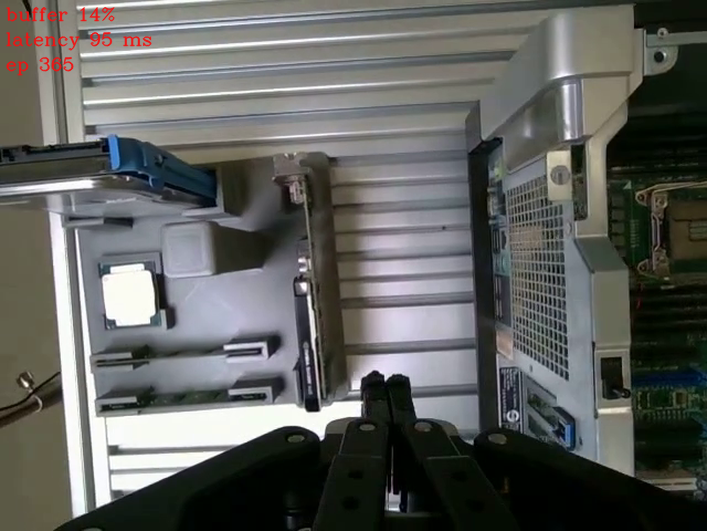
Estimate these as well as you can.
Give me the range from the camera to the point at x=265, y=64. 14.2 inches.
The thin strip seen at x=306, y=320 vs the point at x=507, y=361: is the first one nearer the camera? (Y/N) Y.
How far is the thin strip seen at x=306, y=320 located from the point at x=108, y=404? 7.6 inches.
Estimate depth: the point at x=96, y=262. 14.3 inches.
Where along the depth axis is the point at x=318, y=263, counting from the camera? 12.4 inches.
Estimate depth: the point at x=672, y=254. 13.4 inches.
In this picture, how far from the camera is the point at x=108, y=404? 13.7 inches.
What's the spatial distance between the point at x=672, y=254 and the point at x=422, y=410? 9.3 inches.
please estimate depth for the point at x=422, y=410 14.4 inches.
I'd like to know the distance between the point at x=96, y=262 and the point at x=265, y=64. 8.6 inches.
